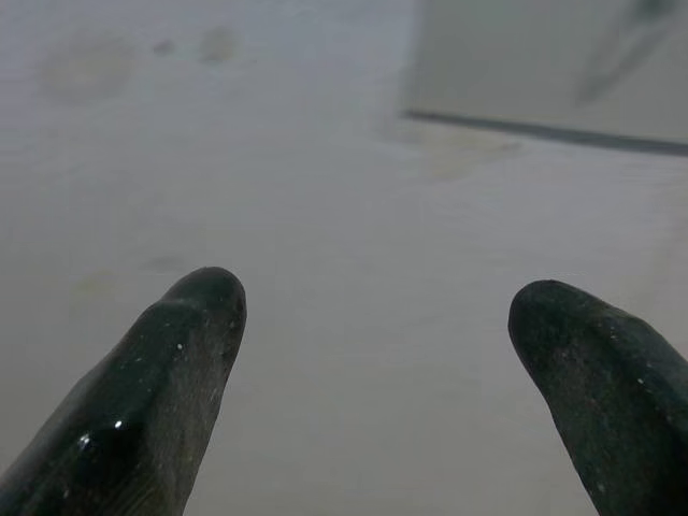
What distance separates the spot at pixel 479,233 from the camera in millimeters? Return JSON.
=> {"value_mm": 396}
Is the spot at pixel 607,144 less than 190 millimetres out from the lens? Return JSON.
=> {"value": false}
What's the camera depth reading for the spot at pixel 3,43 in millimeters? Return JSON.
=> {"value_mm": 320}
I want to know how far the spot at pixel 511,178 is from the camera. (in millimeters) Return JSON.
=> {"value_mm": 371}
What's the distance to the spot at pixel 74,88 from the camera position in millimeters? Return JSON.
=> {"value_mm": 335}
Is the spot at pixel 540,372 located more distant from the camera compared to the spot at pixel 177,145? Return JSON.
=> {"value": false}
